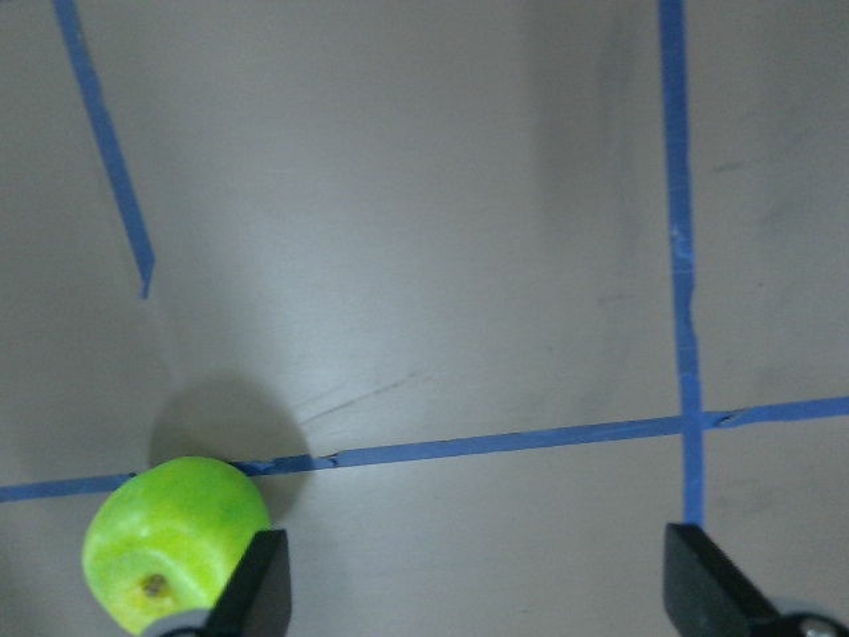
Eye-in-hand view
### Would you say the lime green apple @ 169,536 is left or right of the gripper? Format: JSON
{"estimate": "left"}

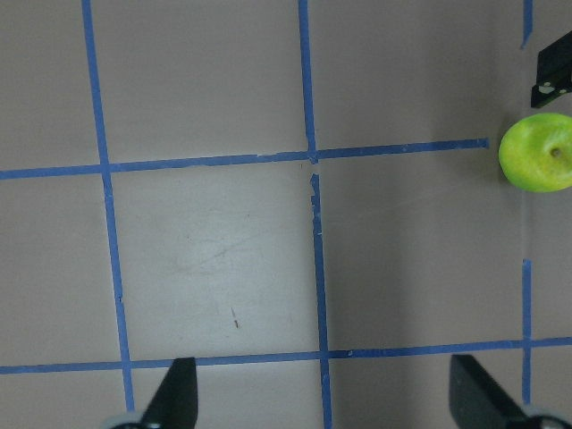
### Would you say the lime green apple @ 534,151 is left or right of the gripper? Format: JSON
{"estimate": "right"}

